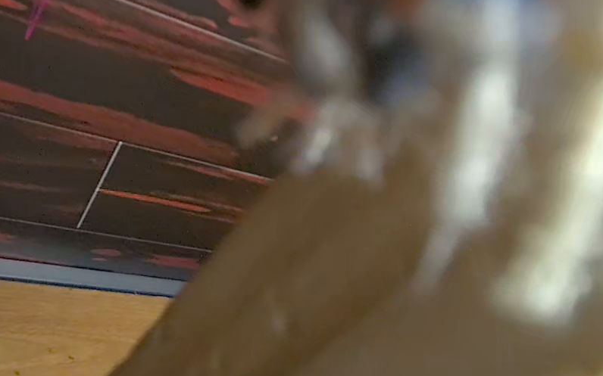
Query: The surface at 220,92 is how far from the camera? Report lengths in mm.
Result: 398 mm
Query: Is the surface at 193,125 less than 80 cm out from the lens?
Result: yes
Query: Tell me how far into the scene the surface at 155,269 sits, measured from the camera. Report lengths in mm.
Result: 529 mm
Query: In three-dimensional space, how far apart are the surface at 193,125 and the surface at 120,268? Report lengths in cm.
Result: 18.7 cm
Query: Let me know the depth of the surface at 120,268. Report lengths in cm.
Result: 50.4 cm
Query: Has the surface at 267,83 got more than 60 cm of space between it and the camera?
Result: no
